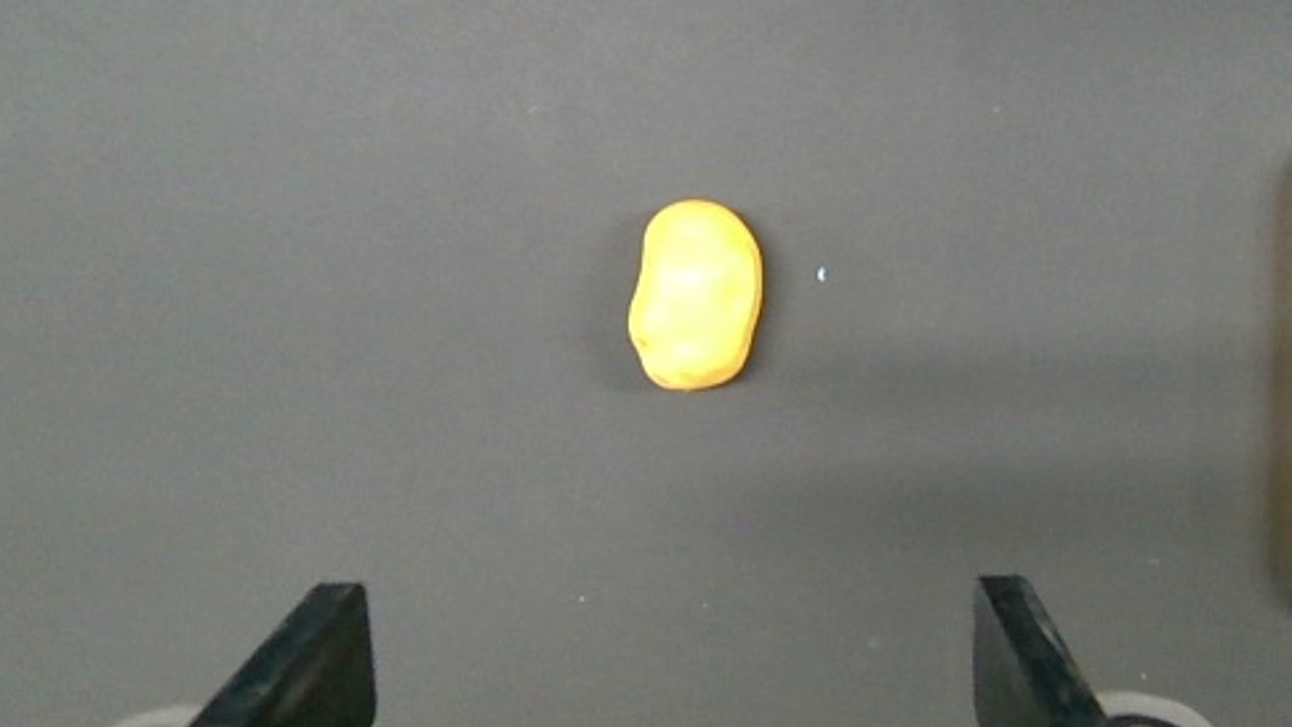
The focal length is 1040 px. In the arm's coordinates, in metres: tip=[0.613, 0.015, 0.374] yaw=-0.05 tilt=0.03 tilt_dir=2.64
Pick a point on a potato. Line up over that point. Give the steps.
Potato: pixel (693, 296)
Going straight down, the gripper lands at: (739, 333)
Gap right in the picture ≈ -0.021 m
Gap up in the picture ≈ 0.019 m
Picture right, in the arm's axes = (cos(yaw), sin(yaw)) = (cos(-0.05), sin(-0.05)) = (0.999, -0.050)
Picture up, in the arm's axes = (-sin(yaw), cos(yaw)) = (0.050, 0.999)
Move = gap right × picture right + gap up × picture up = -0.021 × (0.999, -0.050) + 0.019 × (0.050, 0.999) = (-0.020, 0.020) m
New position = tip + move = (0.613, 0.015) + (-0.020, 0.020) = (0.593, 0.035) m
Length of the move = √((-0.020)² + 0.020²) = 0.028 m
Already lined up (within 0.02 m)? 0.028 ≥ 0.02, so no
